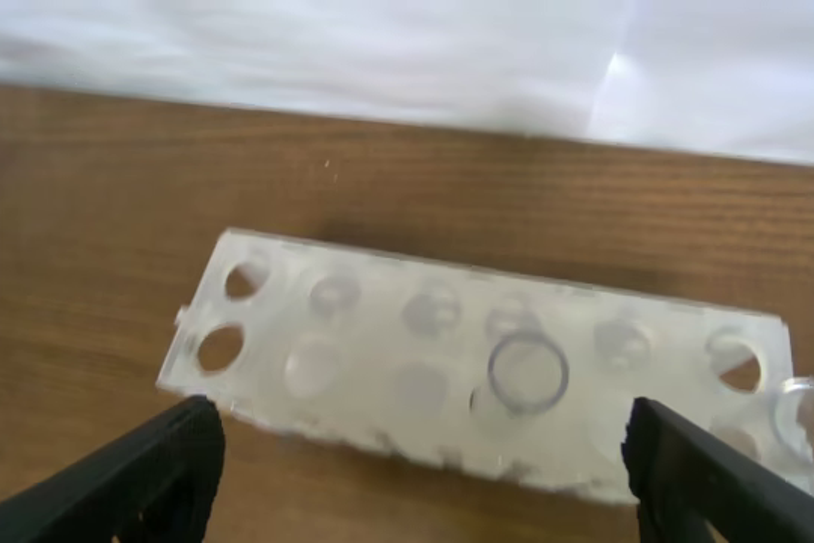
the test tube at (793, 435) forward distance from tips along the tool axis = 23 mm
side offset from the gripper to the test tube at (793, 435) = right 98 mm
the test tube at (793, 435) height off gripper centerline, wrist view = down 24 mm
